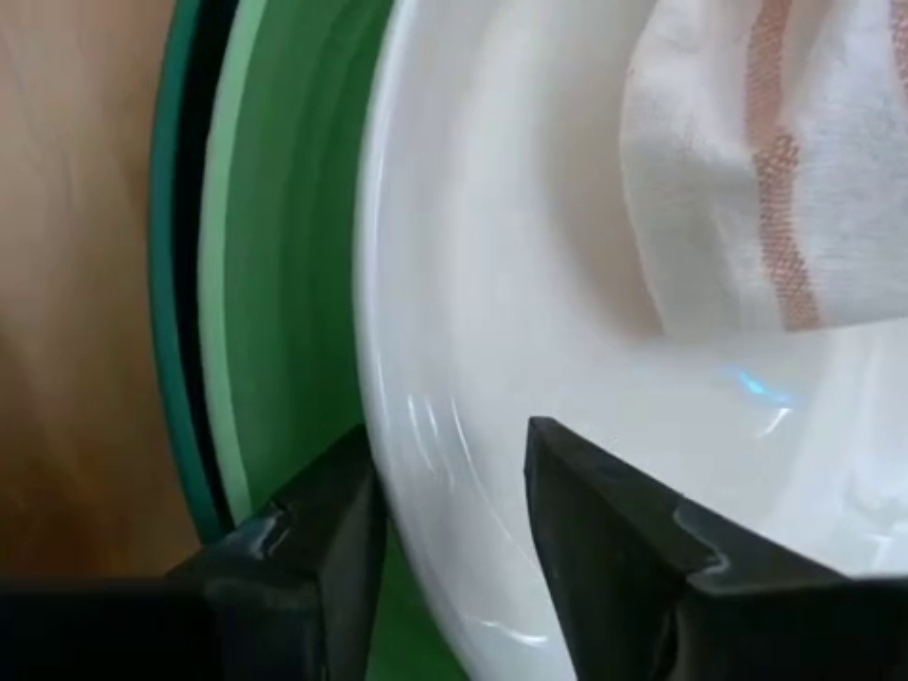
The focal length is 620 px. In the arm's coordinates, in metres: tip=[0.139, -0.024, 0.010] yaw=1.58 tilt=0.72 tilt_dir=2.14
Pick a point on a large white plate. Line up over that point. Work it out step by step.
Large white plate: at (560, 341)
Going straight down, the gripper lands at: (464, 446)
Offset right in the picture ~ 0.027 m
Offset up in the picture ~ 0.019 m
Picture right, in the arm's axes = (cos(yaw), sin(yaw)) = (cos(1.58), sin(1.58)) = (-0.009, 1.000)
Picture up, in the arm's axes = (-sin(yaw), cos(yaw)) = (-1.000, -0.009)
Move = offset right * picture right + offset up * picture up = 0.027 * (-0.009, 1.000) + 0.019 * (-1.000, -0.009) = (-0.019, 0.027) m
New position = tip + move = (0.139, -0.024) + (-0.019, 0.027) = (0.120, 0.003) m
Distance to move = sqrt((-0.019)**2 + 0.027**2) = 0.033 m
Lined up before moving (within 0.02 m)? 0.033 >= 0.02, so no
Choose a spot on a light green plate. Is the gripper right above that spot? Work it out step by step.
Light green plate: at (282, 284)
Going straight down, the gripper lands at: (464, 446)
Offset right in the picture ~ -0.036 m
Offset up in the picture ~ 0.027 m
Picture right, in the arm's axes = (cos(yaw), sin(yaw)) = (cos(1.58), sin(1.58)) = (-0.009, 1.000)
Picture up, in the arm's axes = (-sin(yaw), cos(yaw)) = (-1.000, -0.009)
Move = offset right * picture right + offset up * picture up = -0.036 * (-0.009, 1.000) + 0.027 * (-1.000, -0.009) = (-0.027, -0.036) m
New position = tip + move = (0.139, -0.024) + (-0.027, -0.036) = (0.112, -0.060) m
Distance to move = sqrt((-0.027)**2 + (-0.036)**2) = 0.045 m
Lined up (within 0.02 m)? 0.045 >= 0.02, so no
